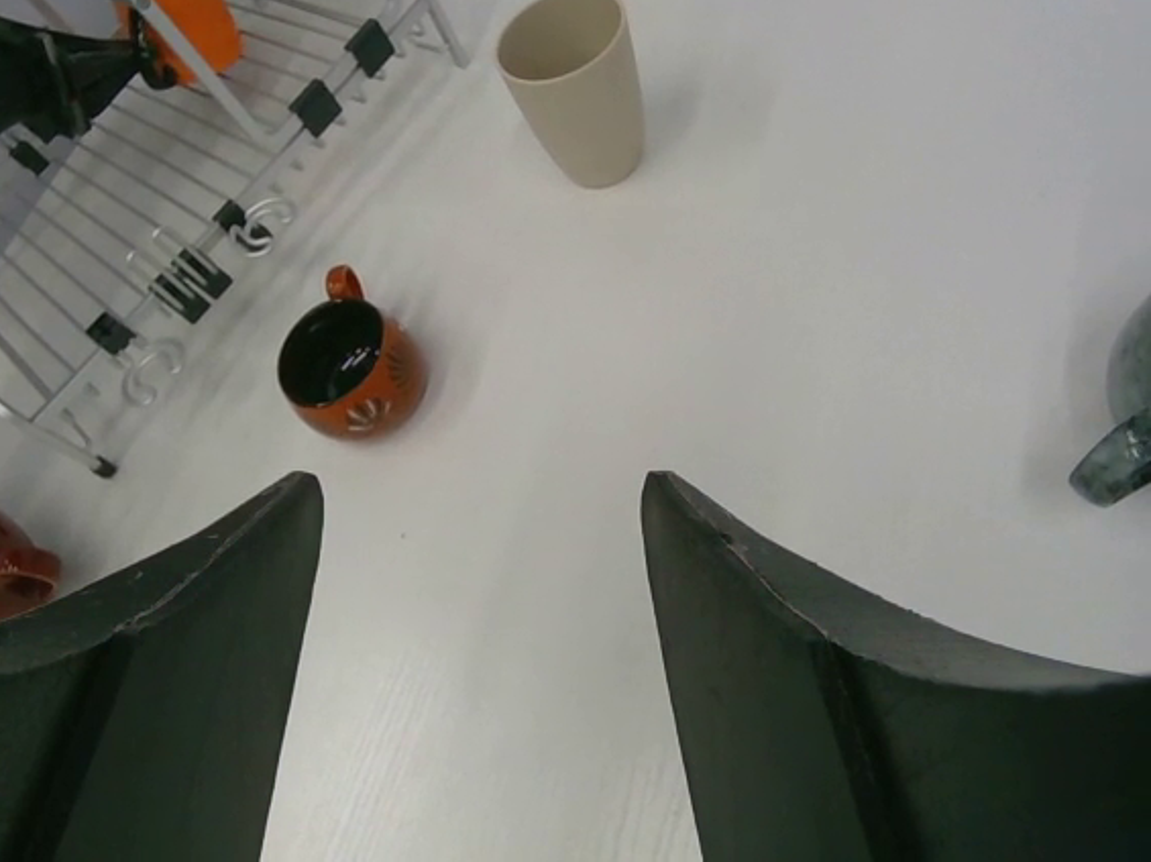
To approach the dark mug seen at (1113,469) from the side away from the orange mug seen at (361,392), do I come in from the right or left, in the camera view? Right
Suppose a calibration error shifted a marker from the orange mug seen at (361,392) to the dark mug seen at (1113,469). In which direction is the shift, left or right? Right
